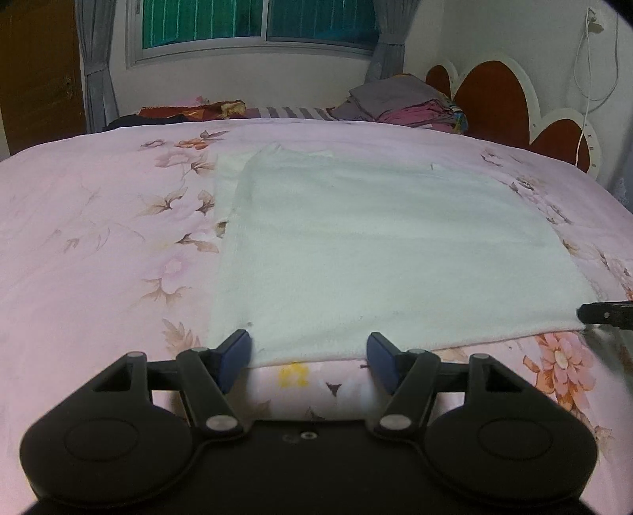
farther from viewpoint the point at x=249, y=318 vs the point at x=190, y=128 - the point at x=190, y=128
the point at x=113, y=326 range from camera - 151 mm
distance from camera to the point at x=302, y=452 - 51 mm
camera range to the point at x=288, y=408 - 133 mm
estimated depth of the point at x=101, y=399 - 57 mm
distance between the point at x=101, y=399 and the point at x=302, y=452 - 54 mm
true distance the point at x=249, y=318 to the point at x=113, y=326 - 90 mm
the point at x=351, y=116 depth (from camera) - 1494 mm
